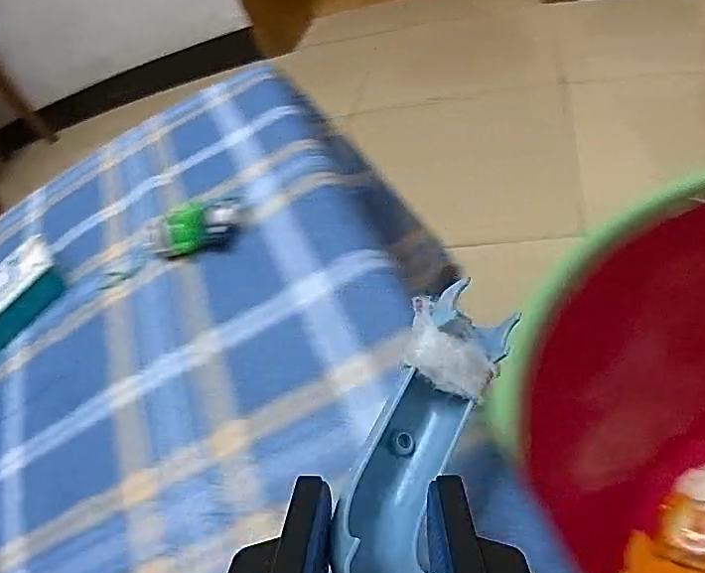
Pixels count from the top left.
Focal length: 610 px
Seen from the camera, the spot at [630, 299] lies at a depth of 26.6 centimeters.
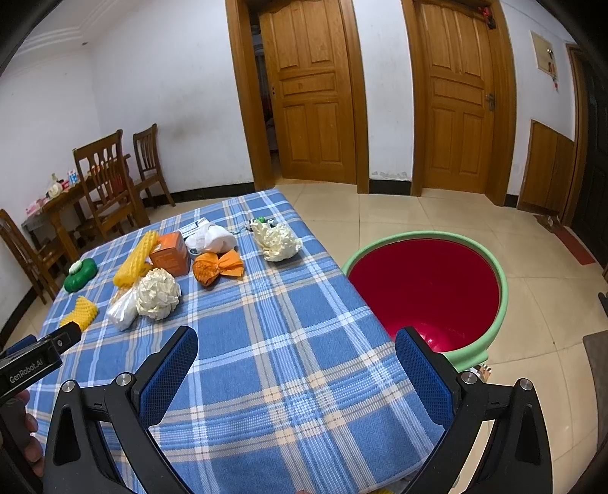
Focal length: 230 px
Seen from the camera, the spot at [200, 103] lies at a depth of 163.6 centimeters.
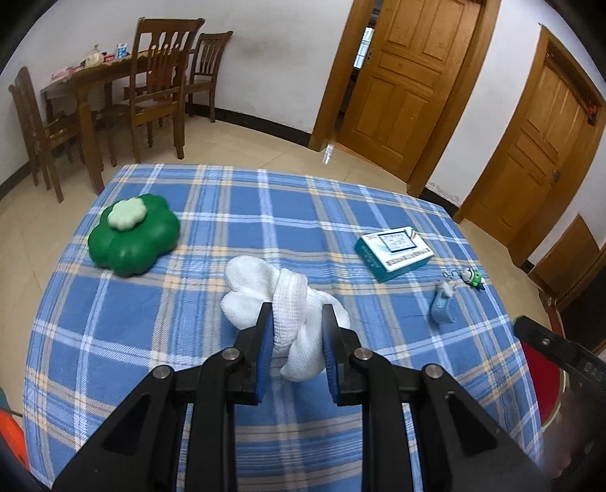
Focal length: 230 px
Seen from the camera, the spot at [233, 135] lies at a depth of 170.6 centimeters.
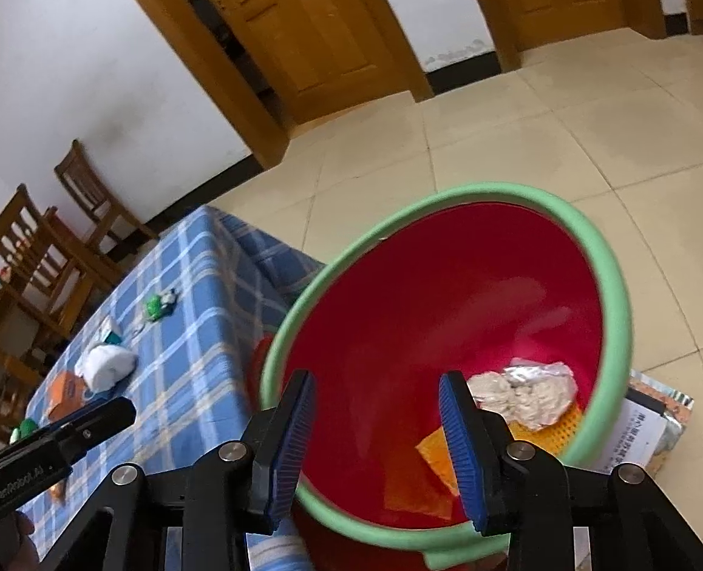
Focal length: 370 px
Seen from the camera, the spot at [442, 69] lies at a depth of 148.1 centimeters.
